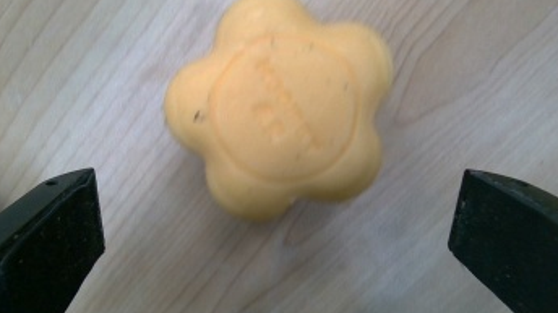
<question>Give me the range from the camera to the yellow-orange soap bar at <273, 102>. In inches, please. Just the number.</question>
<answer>3</answer>
